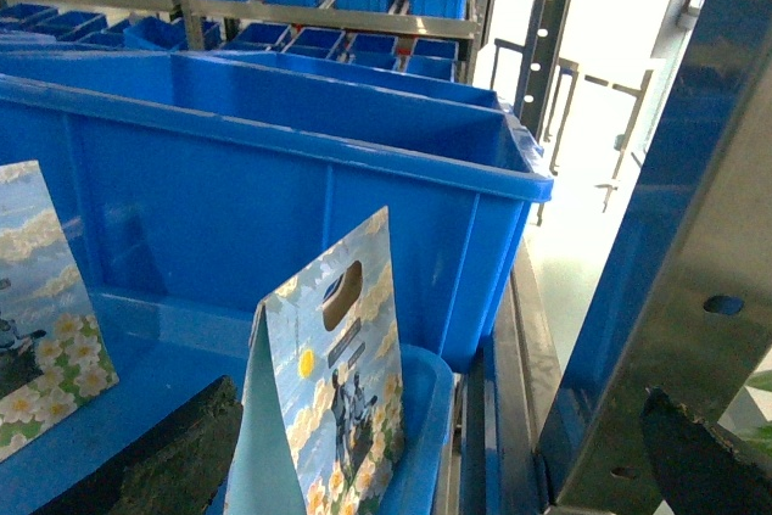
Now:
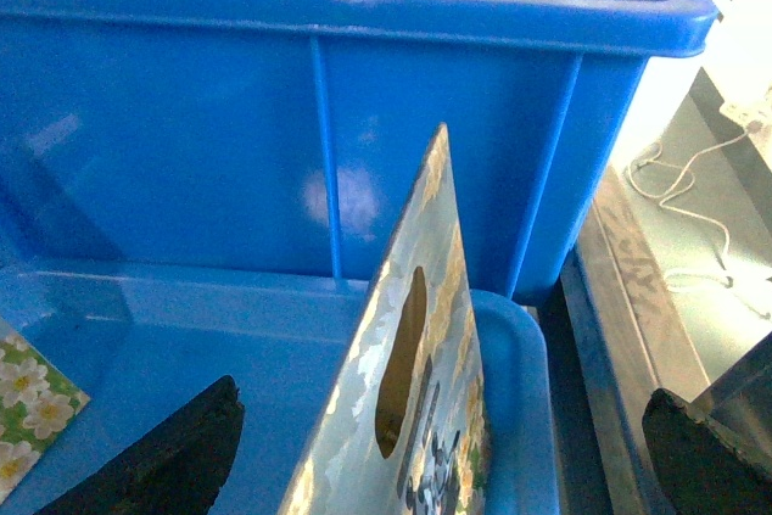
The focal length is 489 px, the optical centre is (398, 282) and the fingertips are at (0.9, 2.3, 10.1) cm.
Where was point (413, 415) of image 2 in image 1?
[343, 334]
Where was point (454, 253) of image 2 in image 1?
[385, 277]
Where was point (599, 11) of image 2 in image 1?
[487, 172]
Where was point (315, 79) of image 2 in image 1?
[327, 190]
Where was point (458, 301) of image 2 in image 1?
[385, 308]
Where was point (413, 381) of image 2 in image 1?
[347, 315]
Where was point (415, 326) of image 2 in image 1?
[353, 292]
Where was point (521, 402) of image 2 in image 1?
[427, 413]
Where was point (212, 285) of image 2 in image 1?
[227, 318]
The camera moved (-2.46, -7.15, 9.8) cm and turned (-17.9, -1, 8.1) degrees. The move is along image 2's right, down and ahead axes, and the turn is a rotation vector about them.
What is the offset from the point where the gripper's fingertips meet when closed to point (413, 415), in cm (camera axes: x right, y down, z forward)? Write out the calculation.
Same point in image 1: (343, 334)
Lens distortion: small
With the camera's turn undone = (343, 334) rotated by (17.9, 1, -8.1) degrees = (348, 187)
Parallax in y = 187 - 415 = -228 px
Pixels from centre = 187 - 282 = -95 px
Depth = (focal length * move down - pixels from centre * move ahead) / parallax = (489 * (-7.15) - (-95) * 9.8) / (-228) = (-3496.35 - (-931)) / (-228) = -2565.35 / (-228) = 11.3 cm
Right of the camera = (x - centre x) * depth / focal length = (413 - 398) * 11.3 / 489 = 0.3 cm
Down from the camera = (y - centre y) * depth / focal length = (415 - 282) * 11.3 / 489 = 3.1 cm
From the fingertips = (right, down, depth) - fingertips = (0.3, 3.1, 11.3) - (0.9, 2.3, 10.1) = (-0.6, 0.8, 1.2) cm
If I closed now, would that point be between the fingertips? maybe
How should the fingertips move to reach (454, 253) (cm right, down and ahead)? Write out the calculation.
Same point in image 1: (385, 277)
Lens distortion: small
With the camera's turn undone = (385, 277) rotated by (17.9, 1, -8.1) degrees = (381, 121)
Parallax in y = 121 - 253 = -132 px
Pixels from centre = 121 - 282 = -161 px
Depth = (focal length * move down - pixels from centre * move ahead) / parallax = (489 * (-7.15) - (-161) * 9.8) / (-132) = (-3496.35 - (-1577.8)) / (-132) = -1918.55 / (-132) = 14.5 cm
Right of the camera = (x - centre x) * depth / focal length = (454 - 398) * 14.5 / 489 = 1.7 cm
Down from the camera = (y - centre y) * depth / focal length = (253 - 282) * 14.5 / 489 = -0.9 cm
From the fingertips = (right, down, depth) - fingertips = (1.7, -0.9, 14.5) - (0.9, 2.3, 10.1) = (0.8, -3.2, 4.4) cm
If I closed now, would that point be between the fingertips? no
